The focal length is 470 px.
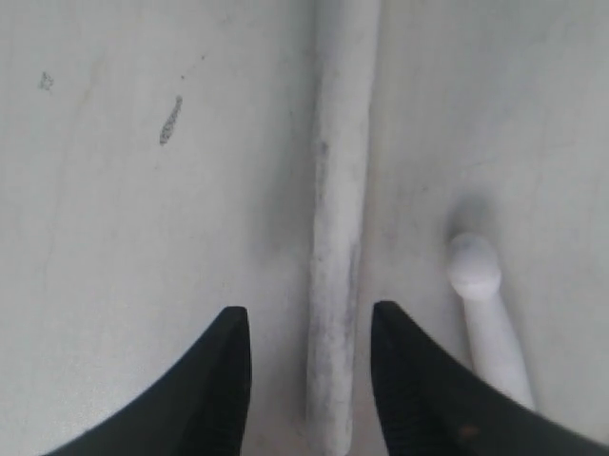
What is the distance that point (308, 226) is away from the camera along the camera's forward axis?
13.6cm

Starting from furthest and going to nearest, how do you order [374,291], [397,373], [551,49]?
[374,291]
[551,49]
[397,373]

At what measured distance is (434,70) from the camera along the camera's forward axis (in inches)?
4.76

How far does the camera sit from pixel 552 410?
15.9 centimetres

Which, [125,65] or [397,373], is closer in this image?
[397,373]

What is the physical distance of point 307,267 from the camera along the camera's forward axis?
14.0 cm

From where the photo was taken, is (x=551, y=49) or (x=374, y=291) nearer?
(x=551, y=49)

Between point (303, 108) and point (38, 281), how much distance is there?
3.68 inches

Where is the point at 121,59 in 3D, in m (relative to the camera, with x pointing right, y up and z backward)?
(-0.046, 0.038, -0.119)

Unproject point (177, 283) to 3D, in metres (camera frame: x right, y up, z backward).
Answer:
(-0.038, -0.022, -0.141)

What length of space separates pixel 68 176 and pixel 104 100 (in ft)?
0.079

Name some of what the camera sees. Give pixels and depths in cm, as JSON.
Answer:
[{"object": "stick", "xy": [338, 238], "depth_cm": 12.6}]

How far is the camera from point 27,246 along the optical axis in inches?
5.37

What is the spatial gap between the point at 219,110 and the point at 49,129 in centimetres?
4.5

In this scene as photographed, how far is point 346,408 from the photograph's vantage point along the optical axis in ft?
0.495

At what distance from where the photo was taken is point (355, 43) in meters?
0.112

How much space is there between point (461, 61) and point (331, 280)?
0.068m

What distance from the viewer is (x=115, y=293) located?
5.59 inches
